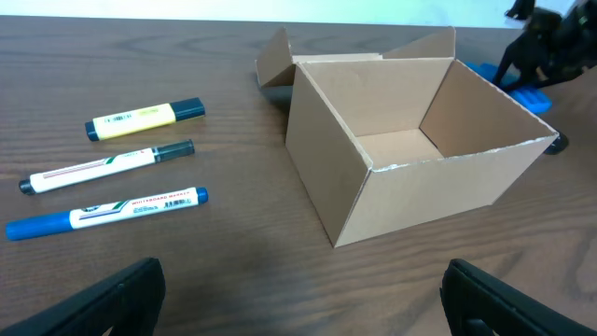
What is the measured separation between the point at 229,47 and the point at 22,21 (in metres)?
0.293

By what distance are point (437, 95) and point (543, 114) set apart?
0.260 meters

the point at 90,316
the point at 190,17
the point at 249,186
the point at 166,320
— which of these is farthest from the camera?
the point at 190,17

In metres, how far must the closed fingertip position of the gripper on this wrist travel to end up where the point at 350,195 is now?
0.124

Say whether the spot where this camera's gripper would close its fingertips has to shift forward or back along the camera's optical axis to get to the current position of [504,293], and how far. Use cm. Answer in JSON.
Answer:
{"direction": "back", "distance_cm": 2.6}

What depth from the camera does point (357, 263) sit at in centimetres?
25.1

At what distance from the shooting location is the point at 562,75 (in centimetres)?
40.8

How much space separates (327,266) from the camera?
0.245 metres

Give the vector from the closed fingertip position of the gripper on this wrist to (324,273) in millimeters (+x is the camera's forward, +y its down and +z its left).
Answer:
(144, 50, -20)

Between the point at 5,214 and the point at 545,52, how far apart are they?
2.004 ft

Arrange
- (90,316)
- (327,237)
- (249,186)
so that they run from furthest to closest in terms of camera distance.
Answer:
1. (249,186)
2. (327,237)
3. (90,316)

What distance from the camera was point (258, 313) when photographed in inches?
8.34

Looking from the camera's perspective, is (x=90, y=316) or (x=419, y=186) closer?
(x=90, y=316)

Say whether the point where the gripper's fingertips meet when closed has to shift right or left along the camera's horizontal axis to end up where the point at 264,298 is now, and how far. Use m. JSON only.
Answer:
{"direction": "left", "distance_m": 0.025}

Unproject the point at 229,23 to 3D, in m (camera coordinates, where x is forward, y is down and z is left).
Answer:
(0.543, -0.261, 0.129)

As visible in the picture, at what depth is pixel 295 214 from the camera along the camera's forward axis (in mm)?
276

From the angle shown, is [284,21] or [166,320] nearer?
[166,320]

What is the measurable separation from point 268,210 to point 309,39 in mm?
388

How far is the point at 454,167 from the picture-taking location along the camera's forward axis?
8.59 inches

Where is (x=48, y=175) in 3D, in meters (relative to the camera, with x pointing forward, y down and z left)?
(0.247, 0.006, 0.209)

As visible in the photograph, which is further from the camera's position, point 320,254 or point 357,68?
point 357,68

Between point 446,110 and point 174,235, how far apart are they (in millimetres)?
318

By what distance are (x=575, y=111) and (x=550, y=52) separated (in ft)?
0.595

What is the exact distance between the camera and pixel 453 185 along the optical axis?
0.797 feet

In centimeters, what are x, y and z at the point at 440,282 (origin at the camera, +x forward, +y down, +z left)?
(25.0, 9.4, -11.6)

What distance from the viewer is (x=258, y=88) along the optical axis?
41.1cm

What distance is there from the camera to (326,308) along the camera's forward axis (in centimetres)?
22.1
